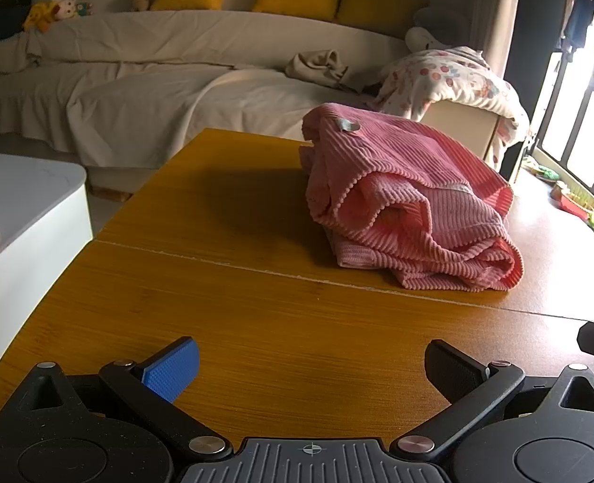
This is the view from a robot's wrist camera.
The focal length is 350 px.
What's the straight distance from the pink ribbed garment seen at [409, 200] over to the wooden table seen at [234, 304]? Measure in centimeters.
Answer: 11.5
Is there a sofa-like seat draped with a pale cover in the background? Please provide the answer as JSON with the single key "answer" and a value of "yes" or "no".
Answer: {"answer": "yes"}
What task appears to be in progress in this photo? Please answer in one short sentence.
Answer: The gripper appears to be preparing to handle or fold a crumpled pink garment on a wooden table.
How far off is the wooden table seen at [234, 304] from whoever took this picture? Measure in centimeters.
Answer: 19.1
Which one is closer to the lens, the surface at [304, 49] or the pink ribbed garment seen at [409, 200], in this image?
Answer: pink ribbed garment seen at [409, 200]
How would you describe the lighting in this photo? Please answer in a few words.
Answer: Dim interior, bright daylight from the right.
